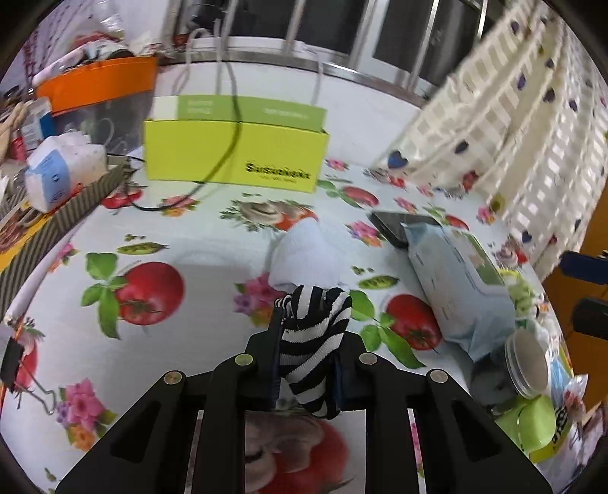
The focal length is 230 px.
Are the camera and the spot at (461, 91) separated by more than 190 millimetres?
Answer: Yep.
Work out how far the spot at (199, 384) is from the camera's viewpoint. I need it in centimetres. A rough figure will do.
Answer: About 7 centimetres.
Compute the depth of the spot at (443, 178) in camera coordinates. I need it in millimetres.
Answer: About 496 millimetres.
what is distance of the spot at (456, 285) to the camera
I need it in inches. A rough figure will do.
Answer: About 7 inches.
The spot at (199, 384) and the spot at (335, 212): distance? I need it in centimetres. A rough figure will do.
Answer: About 29 centimetres.
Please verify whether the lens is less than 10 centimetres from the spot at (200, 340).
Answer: Nope.
